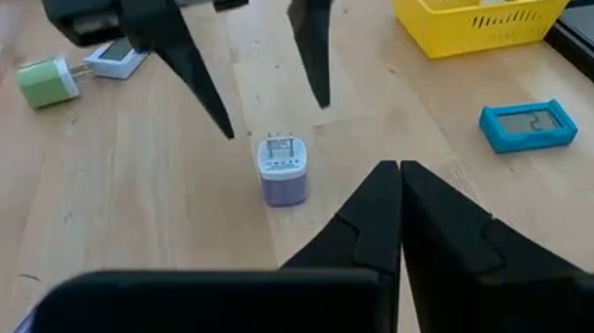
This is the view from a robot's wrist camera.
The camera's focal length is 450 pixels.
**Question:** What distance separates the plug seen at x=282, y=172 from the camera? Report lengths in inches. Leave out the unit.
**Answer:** 10.6

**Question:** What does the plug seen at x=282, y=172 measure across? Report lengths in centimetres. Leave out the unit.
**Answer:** 2.8

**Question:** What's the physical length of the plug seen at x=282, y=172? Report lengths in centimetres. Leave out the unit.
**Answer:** 4.4

